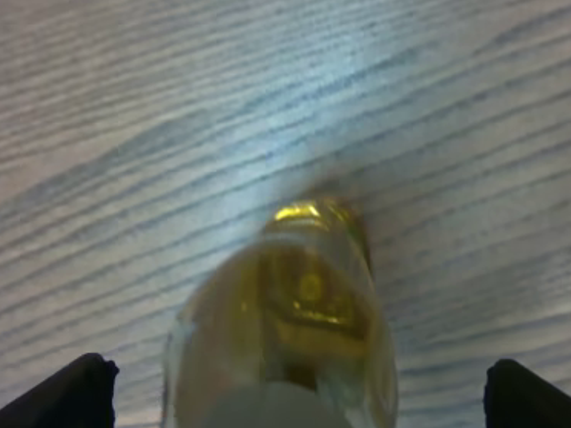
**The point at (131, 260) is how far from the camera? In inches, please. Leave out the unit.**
8.7

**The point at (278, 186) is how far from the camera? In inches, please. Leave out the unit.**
8.3

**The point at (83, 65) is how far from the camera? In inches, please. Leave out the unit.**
8.4

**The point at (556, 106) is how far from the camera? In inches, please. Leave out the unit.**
7.6

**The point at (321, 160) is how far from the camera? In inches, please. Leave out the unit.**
8.1

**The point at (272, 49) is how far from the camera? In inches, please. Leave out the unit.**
8.0

